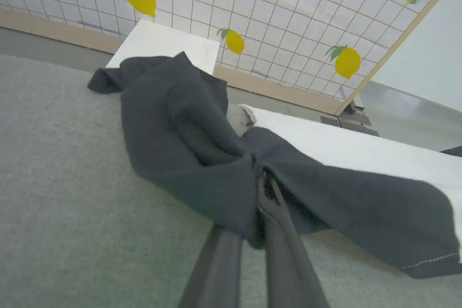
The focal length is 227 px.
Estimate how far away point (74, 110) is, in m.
0.16
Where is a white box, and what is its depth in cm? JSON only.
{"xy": [165, 43], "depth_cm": 55.3}
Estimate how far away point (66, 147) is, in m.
0.14
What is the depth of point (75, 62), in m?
0.61
